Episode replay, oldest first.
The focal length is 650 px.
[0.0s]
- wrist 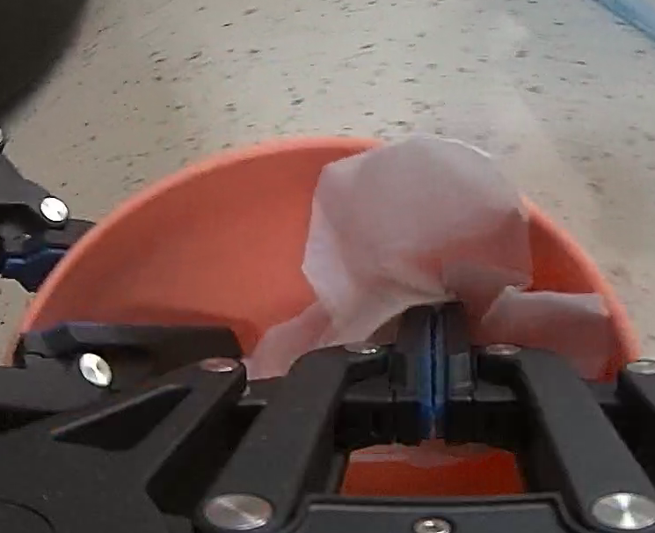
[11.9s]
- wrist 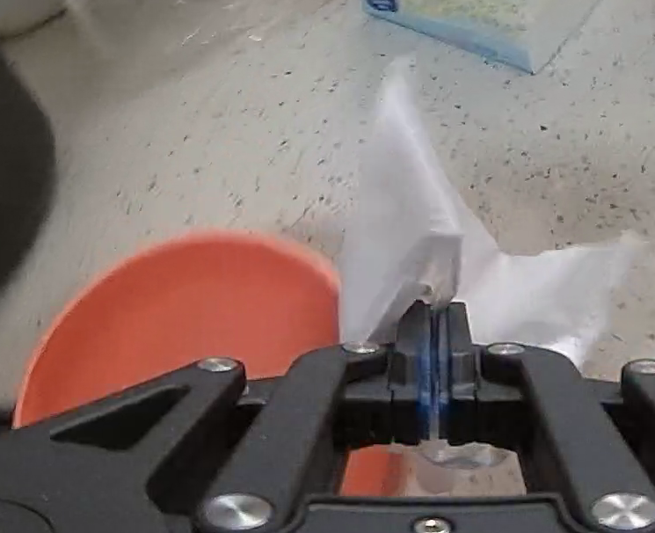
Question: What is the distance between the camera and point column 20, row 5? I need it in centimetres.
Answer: about 53.1 centimetres

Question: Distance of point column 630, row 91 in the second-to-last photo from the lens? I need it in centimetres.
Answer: about 25.6 centimetres

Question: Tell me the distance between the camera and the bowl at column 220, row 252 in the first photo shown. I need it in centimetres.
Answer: about 17.6 centimetres

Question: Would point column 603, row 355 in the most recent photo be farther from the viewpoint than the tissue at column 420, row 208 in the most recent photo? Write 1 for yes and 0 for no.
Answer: 1

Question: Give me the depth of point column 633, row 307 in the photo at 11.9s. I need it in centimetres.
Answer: about 25.2 centimetres

